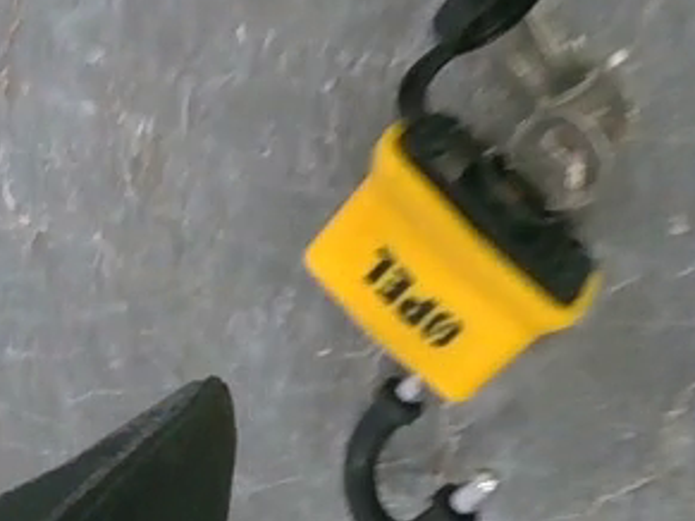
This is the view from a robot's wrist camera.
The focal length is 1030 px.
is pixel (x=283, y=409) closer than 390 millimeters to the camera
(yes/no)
Yes.

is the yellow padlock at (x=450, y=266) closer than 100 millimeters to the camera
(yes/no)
No.

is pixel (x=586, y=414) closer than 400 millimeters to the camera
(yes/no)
Yes.

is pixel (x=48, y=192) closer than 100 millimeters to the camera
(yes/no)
No.

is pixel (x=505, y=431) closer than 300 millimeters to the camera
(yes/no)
Yes.

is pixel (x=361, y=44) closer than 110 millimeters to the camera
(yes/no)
No.

